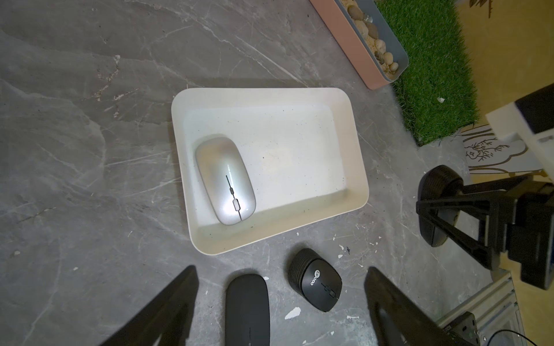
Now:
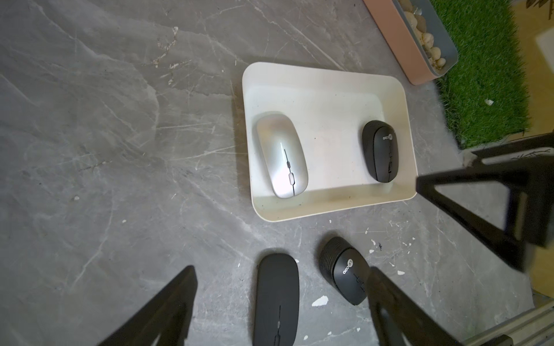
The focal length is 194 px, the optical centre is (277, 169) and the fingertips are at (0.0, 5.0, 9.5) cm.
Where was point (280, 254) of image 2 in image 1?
[247, 274]
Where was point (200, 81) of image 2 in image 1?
[149, 110]
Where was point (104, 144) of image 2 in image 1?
[44, 190]
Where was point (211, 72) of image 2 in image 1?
[161, 99]
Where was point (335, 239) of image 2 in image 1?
[302, 251]
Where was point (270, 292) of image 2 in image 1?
[239, 315]
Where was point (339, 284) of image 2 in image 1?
[308, 295]
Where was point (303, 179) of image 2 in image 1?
[250, 202]
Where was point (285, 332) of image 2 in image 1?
out of view
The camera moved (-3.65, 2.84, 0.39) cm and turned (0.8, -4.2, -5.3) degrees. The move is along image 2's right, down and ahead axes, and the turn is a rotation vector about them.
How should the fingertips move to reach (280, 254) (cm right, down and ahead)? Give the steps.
In image 1: (247, 274)
Lens distortion: small
Corrected for the turn = (247, 274) rotated by (-0.8, 4.2, 5.3) degrees = (252, 274)
Disparity in x = 252 - 280 = -28 px
Pixels from centre = 252 - 277 = -25 px
Depth = (focal length * move right - pixels from centre * move ahead) / disparity = (194 * (-3.65) - (-25) * 0.39) / (-28) = (-708.1 - (-9.75)) / (-28) = -698.35 / (-28) = 24.9 cm
Right of the camera ~ 0.3 cm
Down from the camera ~ 10.2 cm
From the fingertips = (right, down, depth) - fingertips = (0.3, 10.2, 24.9) - (0.0, 5.0, 9.5) = (0.3, 5.2, 15.4) cm
Between the fingers? no
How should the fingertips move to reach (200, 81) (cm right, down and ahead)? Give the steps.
In image 1: (149, 110)
Lens distortion: small
Corrected for the turn = (149, 110) rotated by (-0.8, 4.2, 5.3) degrees = (174, 105)
Disparity in x = 174 - 200 = -26 px
Pixels from centre = 174 - 277 = -103 px
Depth = (focal length * move right - pixels from centre * move ahead) / disparity = (194 * (-3.65) - (-103) * 0.39) / (-26) = (-708.1 - (-40.17)) / (-26) = -667.93 / (-26) = 25.7 cm
Right of the camera ~ -10.3 cm
Down from the camera ~ -10.9 cm
From the fingertips = (right, down, depth) - fingertips = (-10.3, -10.9, 25.7) - (0.0, 5.0, 9.5) = (-10.3, -15.9, 16.2) cm
Between the fingers? no
